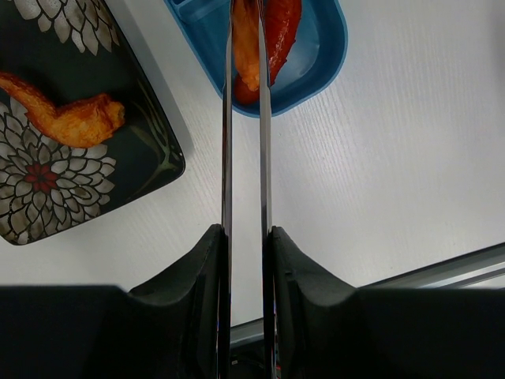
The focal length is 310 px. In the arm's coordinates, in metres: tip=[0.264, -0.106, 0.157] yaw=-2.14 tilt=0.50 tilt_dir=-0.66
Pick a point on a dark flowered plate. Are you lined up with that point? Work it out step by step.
Dark flowered plate: pixel (118, 170)
Where the gripper would land: (244, 155)
Gap right in the image ≈ -0.114 m
Gap up in the image ≈ -0.011 m
Image right, in the arm's axes = (cos(yaw), sin(yaw)) = (cos(-2.14), sin(-2.14)) = (-0.539, -0.842)
Image up, in the arm's axes = (-sin(yaw), cos(yaw)) = (0.842, -0.539)
Move = gap right * image right + gap up * image up = -0.114 * (-0.539, -0.842) + (-0.011) * (0.842, -0.539) = (0.052, 0.102) m
Target = tip + move = (0.264, -0.106) + (0.052, 0.102) = (0.316, -0.004) m
Length of the move = sqrt(0.052^2 + 0.102^2) = 0.114 m
Lined up (within 0.02 m)? 0.114 >= 0.02, so no
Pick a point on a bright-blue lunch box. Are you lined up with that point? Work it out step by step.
Bright-blue lunch box: pixel (319, 67)
Where the gripper would land: (244, 155)
Gap right in the image ≈ 0.060 m
Gap up in the image ≈ 0.077 m
Image right, in the arm's axes = (cos(yaw), sin(yaw)) = (cos(-2.14), sin(-2.14)) = (-0.539, -0.842)
Image up, in the arm's axes = (-sin(yaw), cos(yaw)) = (0.842, -0.539)
Move = gap right * image right + gap up * image up = 0.060 * (-0.539, -0.842) + 0.077 * (0.842, -0.539) = (0.032, -0.092) m
Target = tip + move = (0.264, -0.106) + (0.032, -0.092) = (0.296, -0.198) m
Length of the move = sqrt(0.032^2 + (-0.092)^2) = 0.097 m
Lined up (within 0.02 m)? 0.097 >= 0.02, so no
